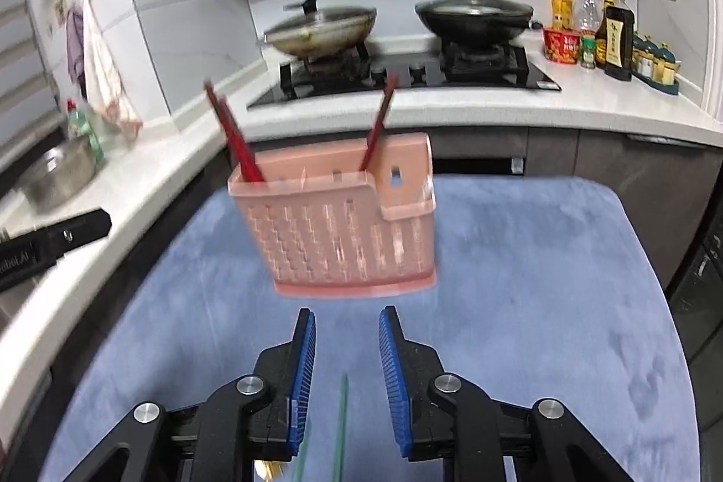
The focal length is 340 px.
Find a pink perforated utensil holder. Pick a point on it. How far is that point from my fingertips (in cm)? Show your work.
Where the fingertips would meet: at (348, 330), depth: about 12.9 cm
Pink perforated utensil holder: at (336, 231), depth: about 31.5 cm
Forward = object depth - fingertip depth = 31.5 - 12.9 = 18.6 cm
Right of the fingertips: about -1.0 cm
Down from the fingertips: about -4.0 cm
Straight-line distance = sqrt(forward^2 + right^2 + down^2) = sqrt(18.6^2 + (-1.0)^2 + (-4.0)^2) = 19.1 cm
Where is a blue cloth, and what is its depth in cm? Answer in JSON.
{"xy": [547, 301], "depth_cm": 31.0}
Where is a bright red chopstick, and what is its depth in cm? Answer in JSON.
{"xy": [243, 151], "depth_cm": 33.1}
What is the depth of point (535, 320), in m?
0.299
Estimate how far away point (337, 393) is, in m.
0.288
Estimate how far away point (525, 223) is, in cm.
40.1
